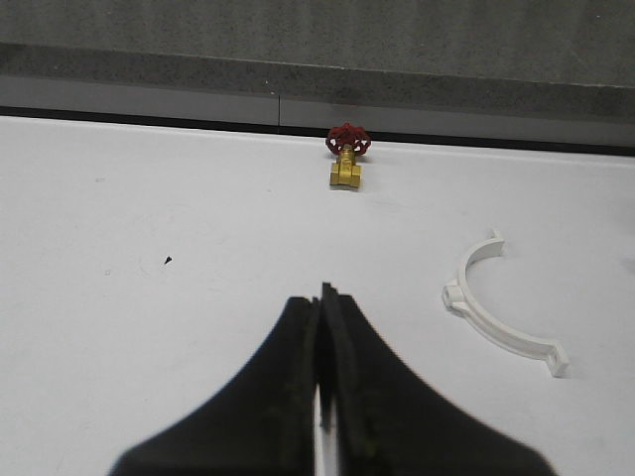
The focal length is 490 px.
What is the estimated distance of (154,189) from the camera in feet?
1.740

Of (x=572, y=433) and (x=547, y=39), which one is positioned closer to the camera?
(x=572, y=433)

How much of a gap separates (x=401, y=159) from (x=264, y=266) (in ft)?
0.798

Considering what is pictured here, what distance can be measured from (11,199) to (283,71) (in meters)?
0.321

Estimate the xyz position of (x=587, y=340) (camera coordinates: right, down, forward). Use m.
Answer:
(0.227, 0.105, 0.413)

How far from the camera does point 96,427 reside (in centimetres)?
33.4

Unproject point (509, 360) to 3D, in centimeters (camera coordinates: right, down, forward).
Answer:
(15.4, 11.6, 39.4)

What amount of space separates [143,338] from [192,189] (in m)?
0.193

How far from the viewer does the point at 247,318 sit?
40.9 centimetres

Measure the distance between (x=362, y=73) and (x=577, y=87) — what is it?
250mm

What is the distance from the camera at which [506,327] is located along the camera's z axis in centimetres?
39.6

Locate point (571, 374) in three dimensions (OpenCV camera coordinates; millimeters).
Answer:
(200, 125, 387)

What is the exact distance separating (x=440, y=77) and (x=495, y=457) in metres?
0.554

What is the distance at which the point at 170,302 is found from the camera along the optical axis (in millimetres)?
416

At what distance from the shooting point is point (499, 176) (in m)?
0.587

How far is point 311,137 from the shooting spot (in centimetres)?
62.8

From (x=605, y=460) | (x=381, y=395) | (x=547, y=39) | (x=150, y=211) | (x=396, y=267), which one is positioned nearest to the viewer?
(x=381, y=395)

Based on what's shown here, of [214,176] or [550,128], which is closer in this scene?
[214,176]

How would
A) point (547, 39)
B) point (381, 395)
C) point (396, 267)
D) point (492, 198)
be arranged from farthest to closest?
1. point (547, 39)
2. point (492, 198)
3. point (396, 267)
4. point (381, 395)

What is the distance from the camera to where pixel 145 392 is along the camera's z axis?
0.355 metres

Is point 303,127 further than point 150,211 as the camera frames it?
Yes

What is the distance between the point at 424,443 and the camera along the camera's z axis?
0.206 feet

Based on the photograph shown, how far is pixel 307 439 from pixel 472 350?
36.5 centimetres
